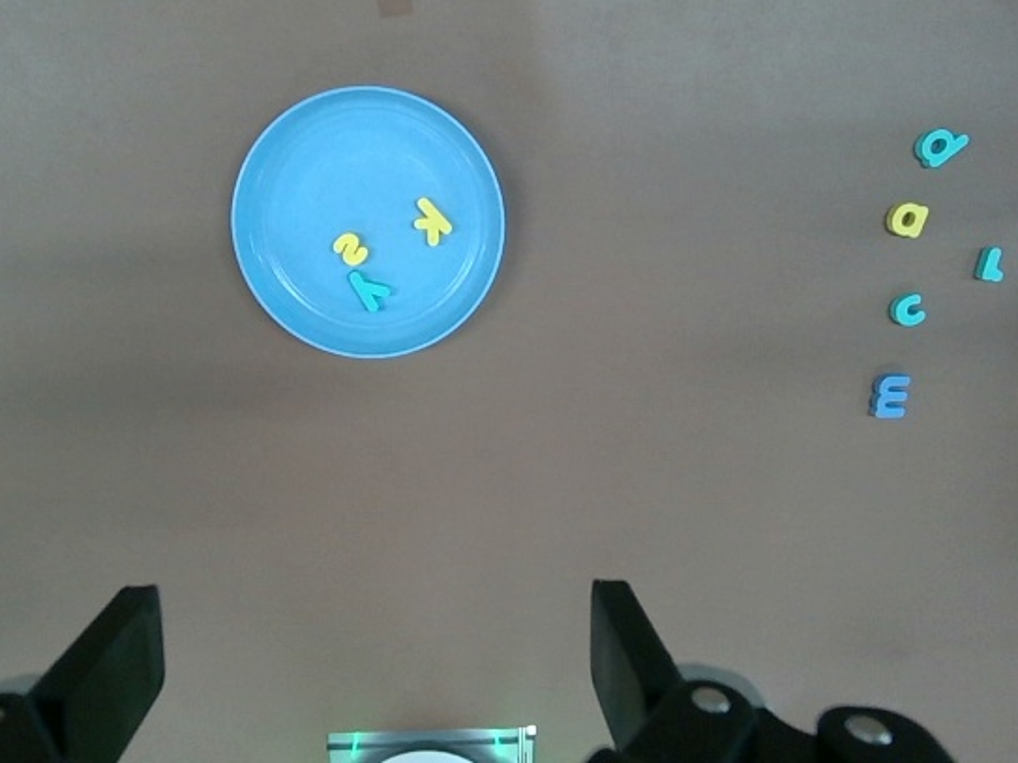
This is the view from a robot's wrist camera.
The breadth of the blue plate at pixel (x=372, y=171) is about 20 cm.
